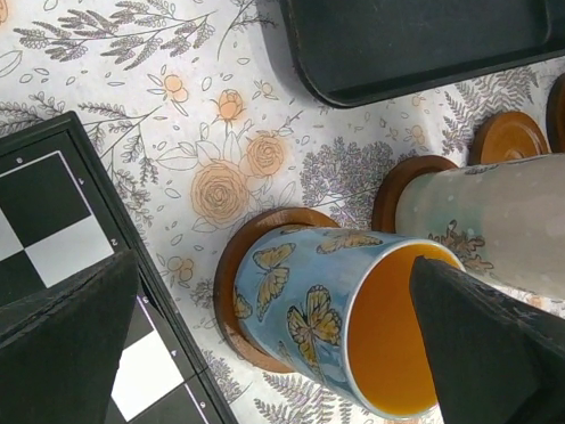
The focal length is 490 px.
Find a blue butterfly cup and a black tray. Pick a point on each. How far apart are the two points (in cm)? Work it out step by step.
Blue butterfly cup: pixel (321, 294), depth ~ 22.1 cm
Black tray: pixel (423, 9), depth ~ 39.5 cm
Offset in the image plane ~ 22.2 cm
Depth offset = 39.5 - 22.1 = 17.4 cm
Total distance = sqrt(offset in the image plane**2 + depth offset**2) = sqrt(22.2**2 + 17.4**2) = 28.2 cm
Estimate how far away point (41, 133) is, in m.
0.24
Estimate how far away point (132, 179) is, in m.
0.28
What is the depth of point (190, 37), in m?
0.30
